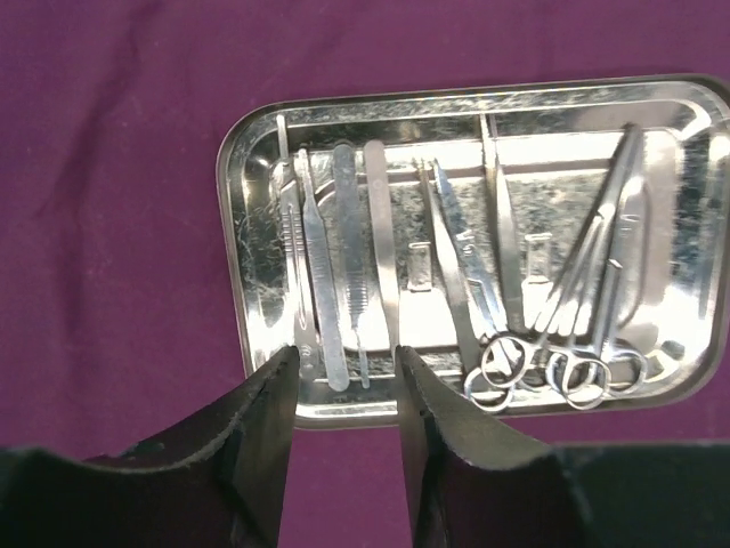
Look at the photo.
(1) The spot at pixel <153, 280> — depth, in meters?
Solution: Close to 0.227 m.
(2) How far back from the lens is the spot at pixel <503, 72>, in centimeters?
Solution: 20.4 cm, roughly.
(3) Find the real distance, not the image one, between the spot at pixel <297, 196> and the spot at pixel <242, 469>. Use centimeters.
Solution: About 15.8 cm, straight-line.
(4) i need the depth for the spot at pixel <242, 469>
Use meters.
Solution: 0.077 m from the camera.
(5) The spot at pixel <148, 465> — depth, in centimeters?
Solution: Around 5.8 cm.
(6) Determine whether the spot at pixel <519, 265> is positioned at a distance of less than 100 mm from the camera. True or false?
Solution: false
